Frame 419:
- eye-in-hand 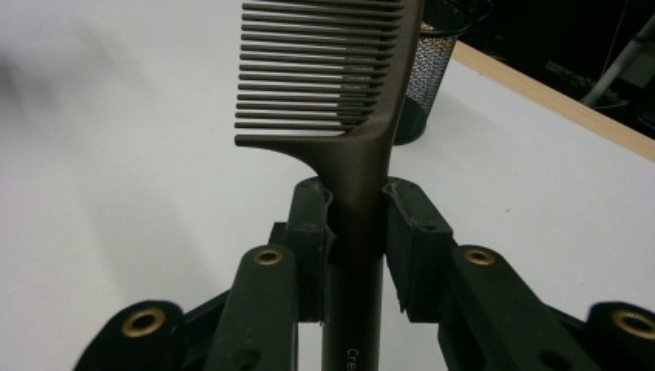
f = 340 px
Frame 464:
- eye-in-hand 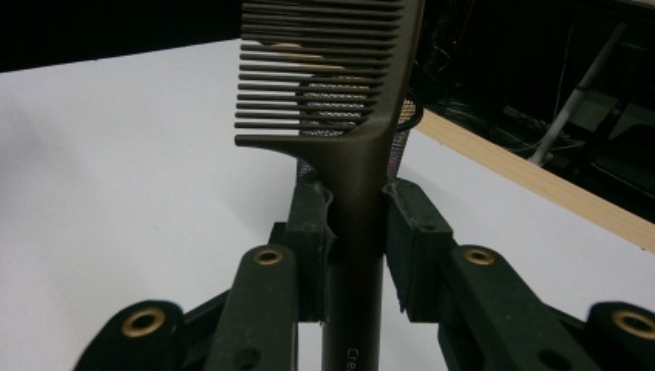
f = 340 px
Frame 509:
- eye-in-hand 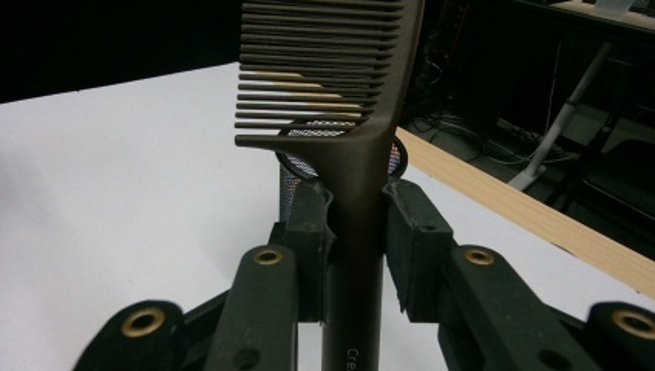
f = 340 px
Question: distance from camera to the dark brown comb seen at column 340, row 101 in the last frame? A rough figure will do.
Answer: 8 cm

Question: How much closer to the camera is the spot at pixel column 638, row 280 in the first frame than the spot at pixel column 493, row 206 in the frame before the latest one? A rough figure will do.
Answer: 9 cm

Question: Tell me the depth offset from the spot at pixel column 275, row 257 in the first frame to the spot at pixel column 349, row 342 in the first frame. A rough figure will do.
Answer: 2 cm

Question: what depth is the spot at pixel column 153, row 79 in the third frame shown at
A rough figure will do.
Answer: 50 cm

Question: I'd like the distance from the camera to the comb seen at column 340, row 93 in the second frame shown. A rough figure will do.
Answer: 8 cm

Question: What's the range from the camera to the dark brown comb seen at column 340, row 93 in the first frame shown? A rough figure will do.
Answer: 8 cm

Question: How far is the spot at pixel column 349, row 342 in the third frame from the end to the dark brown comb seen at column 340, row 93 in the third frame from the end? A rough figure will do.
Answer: 6 cm

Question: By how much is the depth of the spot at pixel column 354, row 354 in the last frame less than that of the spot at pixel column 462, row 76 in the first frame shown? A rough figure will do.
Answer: 29 cm

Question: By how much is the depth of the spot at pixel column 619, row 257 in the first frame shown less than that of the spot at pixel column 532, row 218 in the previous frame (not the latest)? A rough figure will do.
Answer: 7 cm

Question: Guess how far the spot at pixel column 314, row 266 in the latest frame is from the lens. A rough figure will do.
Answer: 7 cm

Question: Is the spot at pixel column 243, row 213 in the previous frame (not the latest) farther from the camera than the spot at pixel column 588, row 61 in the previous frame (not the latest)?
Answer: nope

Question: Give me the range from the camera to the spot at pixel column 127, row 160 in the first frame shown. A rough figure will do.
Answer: 25 cm

